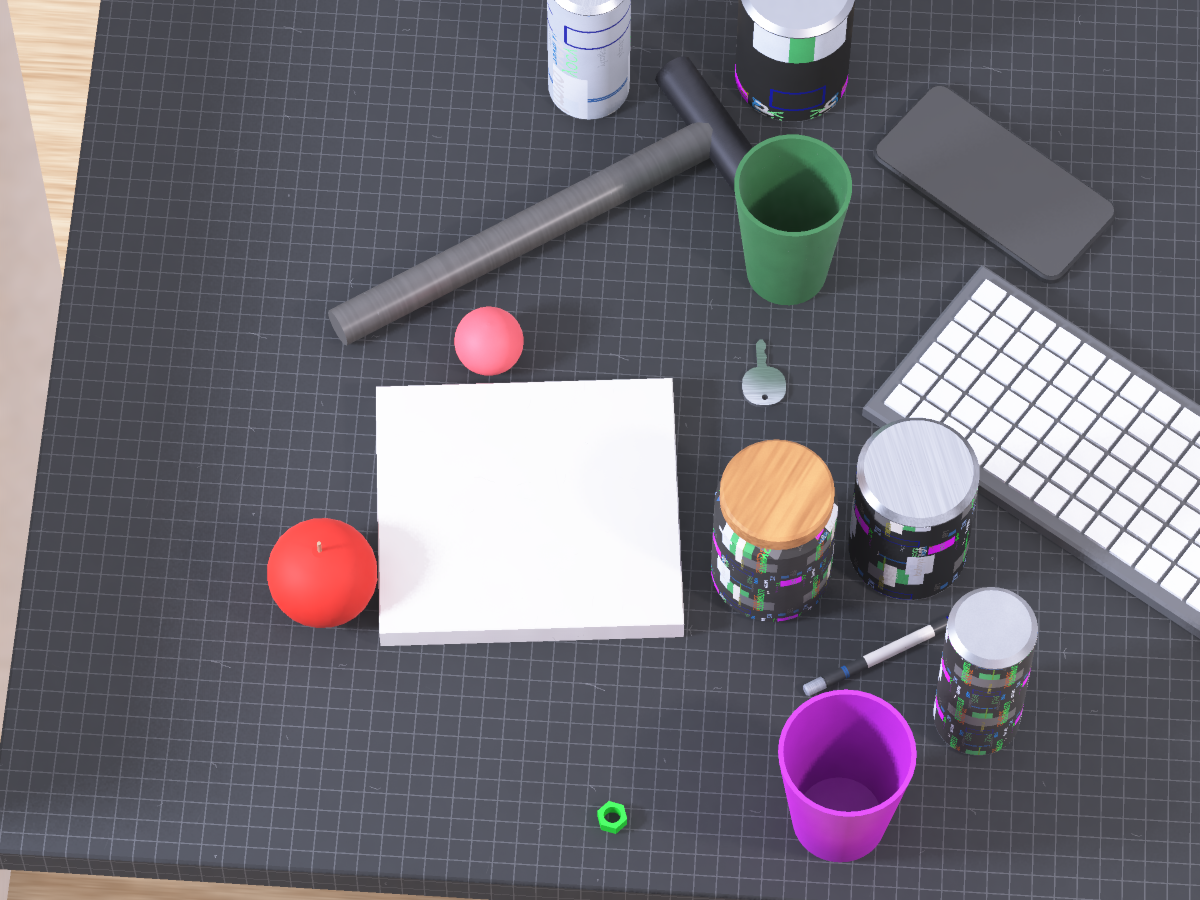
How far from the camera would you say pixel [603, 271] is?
Approximately 3.03 m.
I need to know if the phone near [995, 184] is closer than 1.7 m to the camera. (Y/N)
N.
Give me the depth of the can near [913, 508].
Approximately 2.83 m.
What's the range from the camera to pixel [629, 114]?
Approximately 3.08 m.
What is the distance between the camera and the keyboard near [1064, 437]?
Approximately 2.96 m.
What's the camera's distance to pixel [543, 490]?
Approximately 2.93 m.
